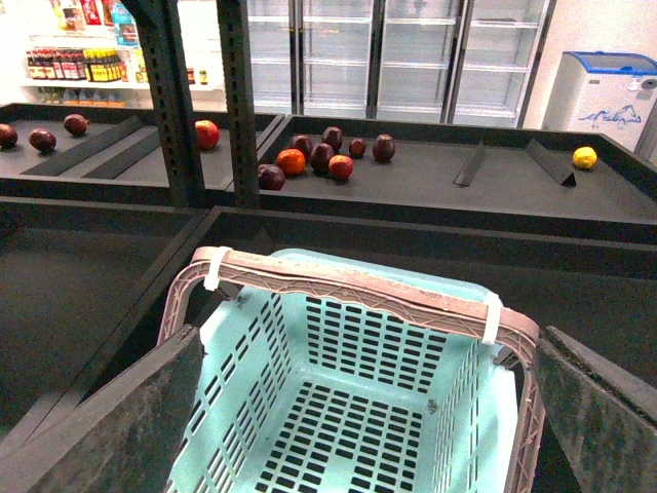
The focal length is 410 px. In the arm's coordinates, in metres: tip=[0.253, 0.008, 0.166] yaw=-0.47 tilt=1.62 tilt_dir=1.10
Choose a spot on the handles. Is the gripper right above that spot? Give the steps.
Handles: pixel (359, 293)
Spot straight below the gripper: below the image
Error right in the image ≈ 0.018 m
Error up in the image ≈ 0.166 m
Image right, in the arm's axes = (cos(yaw), sin(yaw)) = (cos(-0.47), sin(-0.47)) = (0.892, -0.453)
Image up, in the arm's axes = (-sin(yaw), cos(yaw)) = (0.453, 0.892)
Move = error right · image right + error up · image up = 0.018 · (0.892, -0.453) + 0.166 · (0.453, 0.892) = (0.091, 0.140) m
Target = tip + move = (0.253, 0.008) + (0.091, 0.140) = (0.344, 0.148) m
Distance to move = √(0.091² + 0.140²) = 0.167 m
Lined up (within 0.02 m)? 0.167 ≥ 0.02, so no
